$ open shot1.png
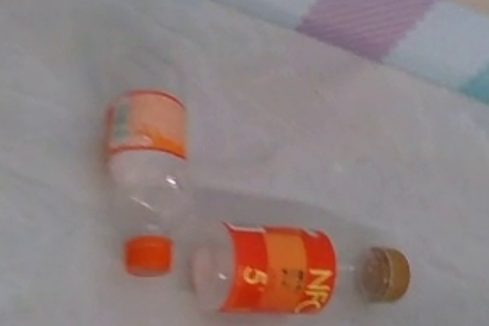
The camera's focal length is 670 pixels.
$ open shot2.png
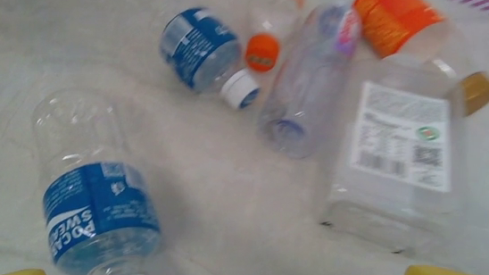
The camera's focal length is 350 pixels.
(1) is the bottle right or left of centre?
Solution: left
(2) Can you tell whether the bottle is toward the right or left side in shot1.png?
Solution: left
